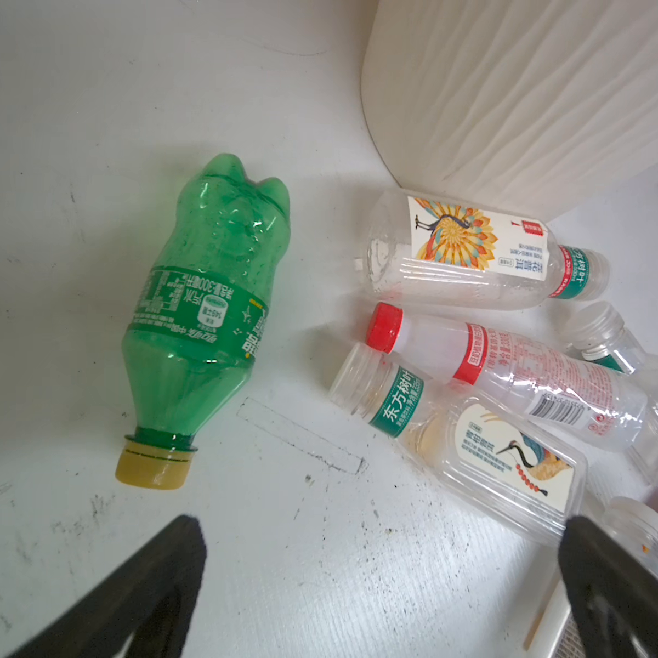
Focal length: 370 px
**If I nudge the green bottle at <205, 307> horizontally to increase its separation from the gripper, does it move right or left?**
left

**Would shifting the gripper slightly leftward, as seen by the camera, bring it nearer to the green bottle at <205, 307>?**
yes

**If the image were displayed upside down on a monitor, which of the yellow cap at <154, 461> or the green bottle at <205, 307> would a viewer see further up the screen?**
the yellow cap

